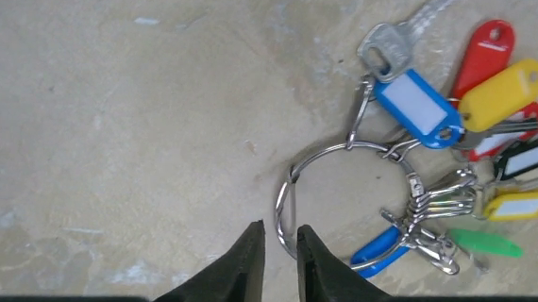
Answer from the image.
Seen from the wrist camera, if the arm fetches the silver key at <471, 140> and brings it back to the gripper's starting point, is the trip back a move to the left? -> yes
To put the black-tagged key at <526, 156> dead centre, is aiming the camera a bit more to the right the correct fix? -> yes
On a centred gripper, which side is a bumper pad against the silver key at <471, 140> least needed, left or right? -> left
